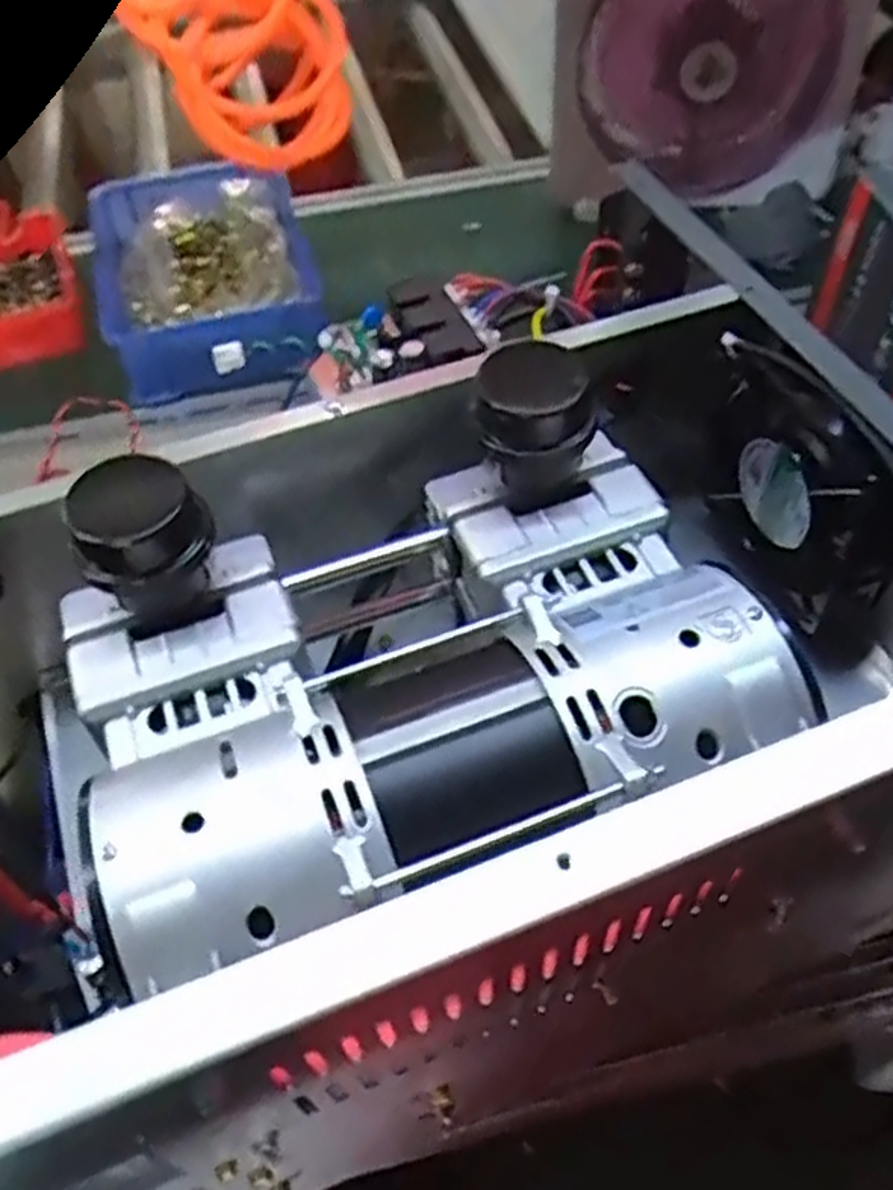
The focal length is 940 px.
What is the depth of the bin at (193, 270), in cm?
102.4
